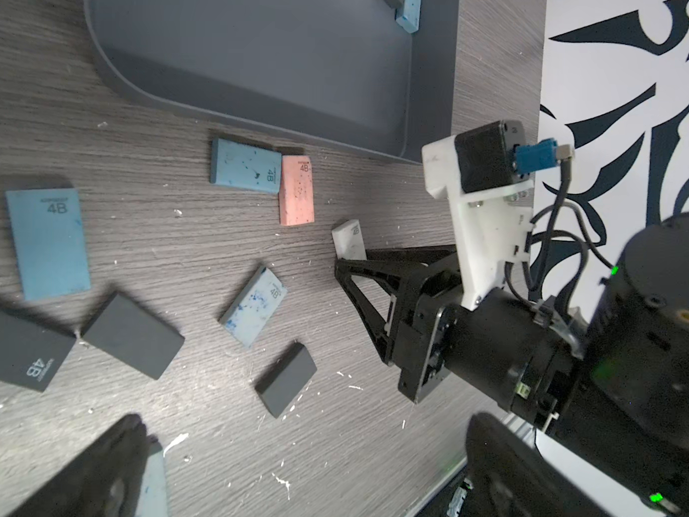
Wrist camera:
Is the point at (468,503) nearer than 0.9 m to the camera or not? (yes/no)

Yes

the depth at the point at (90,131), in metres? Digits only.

0.142

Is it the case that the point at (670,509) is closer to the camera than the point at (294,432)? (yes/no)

Yes

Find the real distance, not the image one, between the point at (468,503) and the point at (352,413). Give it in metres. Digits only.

0.246

